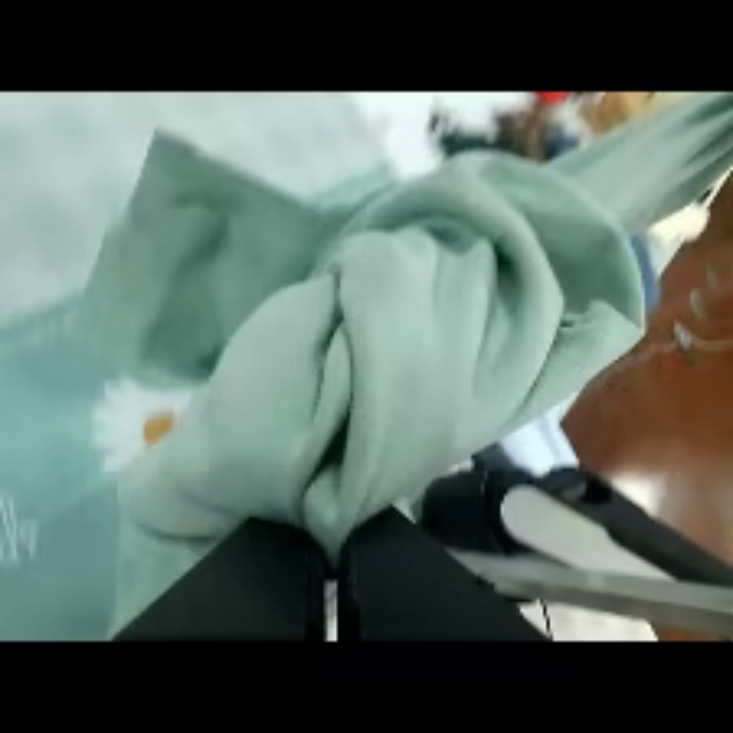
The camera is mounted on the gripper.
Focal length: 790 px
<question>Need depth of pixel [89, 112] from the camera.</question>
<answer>28 inches</answer>
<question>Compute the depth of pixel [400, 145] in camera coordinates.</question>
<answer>42 inches</answer>
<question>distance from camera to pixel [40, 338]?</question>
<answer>23 inches</answer>
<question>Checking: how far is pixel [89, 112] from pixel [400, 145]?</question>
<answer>19 inches</answer>
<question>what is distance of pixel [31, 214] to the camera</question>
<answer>24 inches</answer>
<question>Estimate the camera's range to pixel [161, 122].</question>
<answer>30 inches</answer>
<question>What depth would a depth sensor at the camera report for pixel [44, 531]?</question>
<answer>21 inches</answer>
